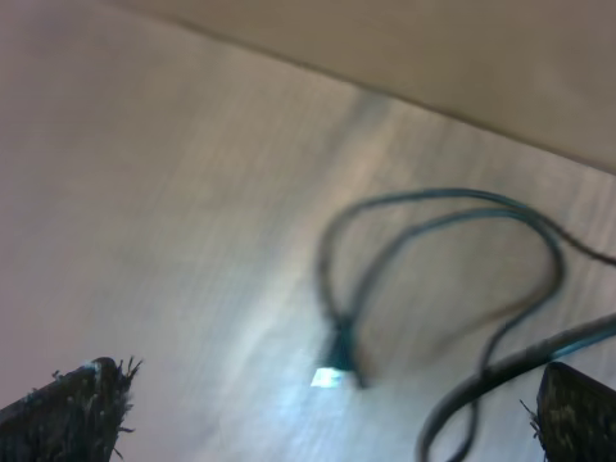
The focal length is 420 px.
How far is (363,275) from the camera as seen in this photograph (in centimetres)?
27.7

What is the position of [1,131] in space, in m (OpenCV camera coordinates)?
(-0.247, -0.081, 0.353)

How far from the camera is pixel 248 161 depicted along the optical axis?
30.7 cm

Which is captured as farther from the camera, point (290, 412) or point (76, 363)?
point (76, 363)

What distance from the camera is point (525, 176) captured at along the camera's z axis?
0.267m

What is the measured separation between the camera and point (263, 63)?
12.55 inches

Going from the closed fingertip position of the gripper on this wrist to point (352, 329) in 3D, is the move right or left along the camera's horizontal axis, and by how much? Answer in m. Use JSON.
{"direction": "right", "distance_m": 0.023}

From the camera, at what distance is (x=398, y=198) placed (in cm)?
28.1

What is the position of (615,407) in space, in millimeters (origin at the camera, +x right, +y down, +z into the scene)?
(53, 30, 67)

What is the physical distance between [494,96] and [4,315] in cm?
37.6

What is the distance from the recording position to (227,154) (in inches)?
12.23

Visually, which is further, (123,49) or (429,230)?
(123,49)

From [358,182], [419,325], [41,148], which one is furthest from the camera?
[41,148]

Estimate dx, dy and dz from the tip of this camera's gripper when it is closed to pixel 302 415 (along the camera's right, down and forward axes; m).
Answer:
(-0.010, 0.084, 0.174)

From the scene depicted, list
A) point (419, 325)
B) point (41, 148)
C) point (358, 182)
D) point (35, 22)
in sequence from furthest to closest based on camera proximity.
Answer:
1. point (35, 22)
2. point (41, 148)
3. point (358, 182)
4. point (419, 325)

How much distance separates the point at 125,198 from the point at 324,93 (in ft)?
0.549

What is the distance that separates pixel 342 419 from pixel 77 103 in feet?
1.026

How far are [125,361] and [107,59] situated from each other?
0.776 ft

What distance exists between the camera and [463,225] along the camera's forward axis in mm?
270

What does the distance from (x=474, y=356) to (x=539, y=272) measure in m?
0.068

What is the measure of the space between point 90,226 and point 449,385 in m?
0.278

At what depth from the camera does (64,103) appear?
1.136 feet

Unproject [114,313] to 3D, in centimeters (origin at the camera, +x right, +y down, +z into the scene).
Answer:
(-13.6, 5.9, 30.6)

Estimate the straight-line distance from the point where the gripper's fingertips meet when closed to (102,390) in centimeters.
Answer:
5.0

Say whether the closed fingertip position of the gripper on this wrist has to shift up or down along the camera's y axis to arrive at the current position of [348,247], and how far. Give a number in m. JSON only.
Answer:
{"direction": "up", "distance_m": 0.024}

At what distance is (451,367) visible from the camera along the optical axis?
25.6 centimetres

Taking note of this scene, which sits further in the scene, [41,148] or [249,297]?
[41,148]
